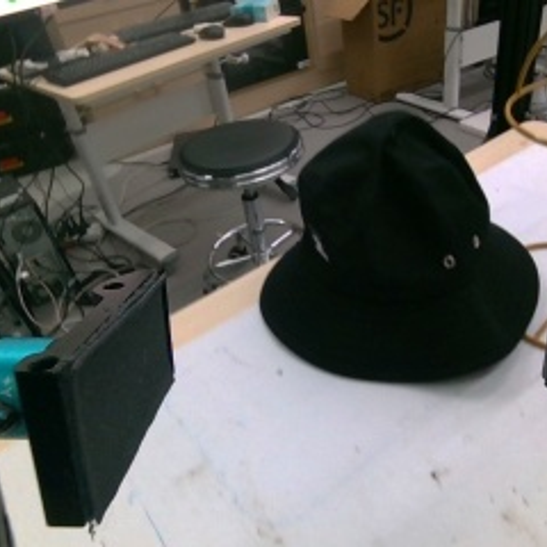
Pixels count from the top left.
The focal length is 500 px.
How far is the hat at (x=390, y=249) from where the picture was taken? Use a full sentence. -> The estimated depth of the hat at (x=390, y=249) from the camera is 38.8 cm.
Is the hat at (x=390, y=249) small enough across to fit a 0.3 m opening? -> Yes
